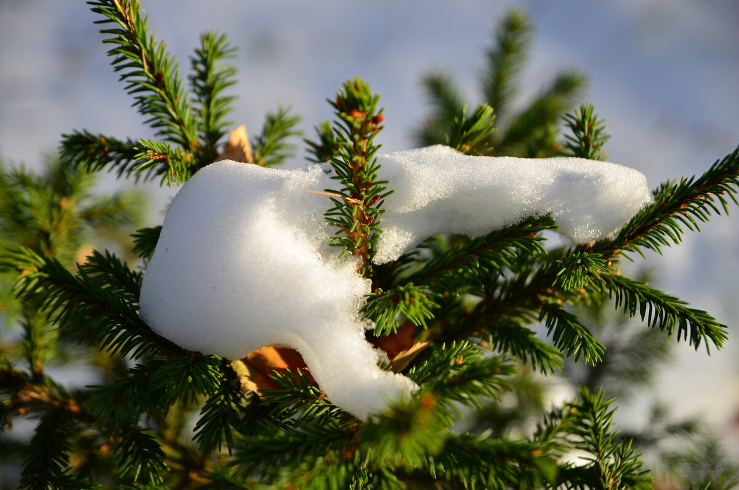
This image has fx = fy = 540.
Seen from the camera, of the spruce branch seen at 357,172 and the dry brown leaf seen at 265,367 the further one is the dry brown leaf.
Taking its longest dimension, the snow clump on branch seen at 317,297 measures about 7 inches.
